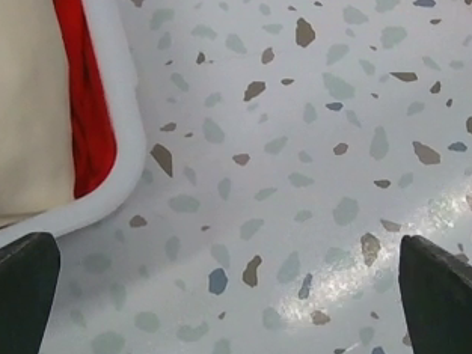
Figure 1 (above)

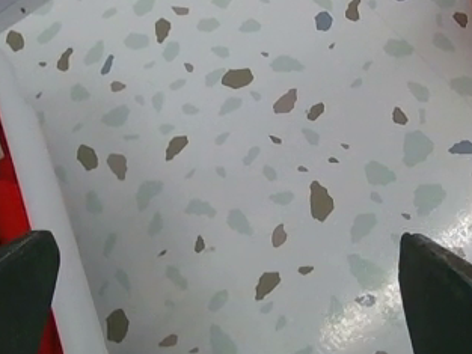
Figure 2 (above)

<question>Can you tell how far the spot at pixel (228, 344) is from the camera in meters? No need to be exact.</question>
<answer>The spot at pixel (228, 344) is at a depth of 0.34 meters.</answer>
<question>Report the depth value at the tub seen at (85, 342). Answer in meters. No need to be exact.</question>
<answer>The tub seen at (85, 342) lies at roughly 0.24 meters from the camera.</answer>
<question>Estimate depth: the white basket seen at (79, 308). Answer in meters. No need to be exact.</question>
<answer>From where the picture was taken, the white basket seen at (79, 308) is about 0.25 meters away.</answer>
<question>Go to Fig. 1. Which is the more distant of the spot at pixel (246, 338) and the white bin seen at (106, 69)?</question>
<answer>Ranking the spot at pixel (246, 338) and the white bin seen at (106, 69) by depth, the farther comes out as the spot at pixel (246, 338).</answer>
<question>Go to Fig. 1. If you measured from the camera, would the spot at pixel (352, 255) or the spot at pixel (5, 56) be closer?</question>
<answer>When the spot at pixel (352, 255) and the spot at pixel (5, 56) are compared by distance to the camera, the closer is the spot at pixel (5, 56).</answer>
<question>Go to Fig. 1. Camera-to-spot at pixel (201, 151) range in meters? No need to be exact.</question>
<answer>The camera's distance to the spot at pixel (201, 151) comes out to 0.40 meters.</answer>
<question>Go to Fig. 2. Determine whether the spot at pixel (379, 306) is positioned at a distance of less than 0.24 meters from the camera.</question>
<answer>no</answer>
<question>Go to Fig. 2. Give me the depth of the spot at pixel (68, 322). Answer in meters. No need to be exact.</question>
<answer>Relative to the camera, the spot at pixel (68, 322) sits at a depth of 0.25 meters.</answer>
